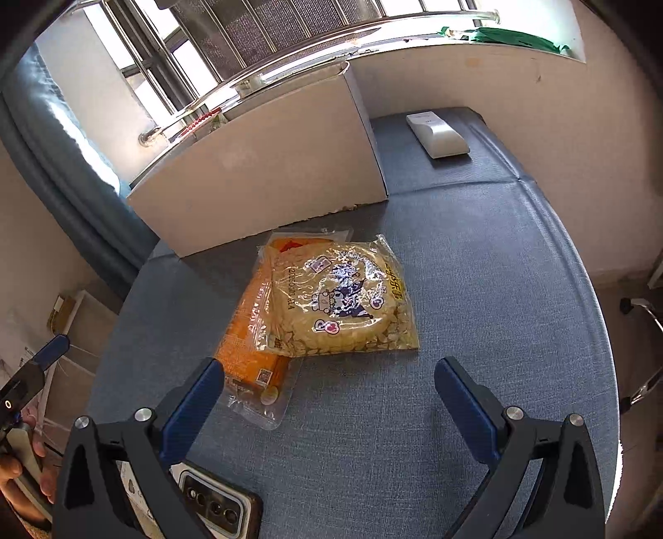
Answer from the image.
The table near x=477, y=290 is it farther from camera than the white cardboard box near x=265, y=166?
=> nope
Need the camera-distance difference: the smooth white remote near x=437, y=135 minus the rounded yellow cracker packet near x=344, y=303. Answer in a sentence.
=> With the rounded yellow cracker packet near x=344, y=303 set to zero depth, the smooth white remote near x=437, y=135 sits at 74 millimeters.
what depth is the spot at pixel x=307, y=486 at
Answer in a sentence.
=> The camera is separated from the spot at pixel x=307, y=486 by 108 millimeters.
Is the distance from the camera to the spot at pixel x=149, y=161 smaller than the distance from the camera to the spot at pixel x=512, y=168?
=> nope
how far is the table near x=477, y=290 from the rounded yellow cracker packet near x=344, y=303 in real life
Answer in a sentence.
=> The 3D distance between the rounded yellow cracker packet near x=344, y=303 and the table near x=477, y=290 comes to 83 millimeters.
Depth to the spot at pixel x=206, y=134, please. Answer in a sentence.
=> Along the camera's viewing axis, the spot at pixel x=206, y=134 is 346 millimeters out.
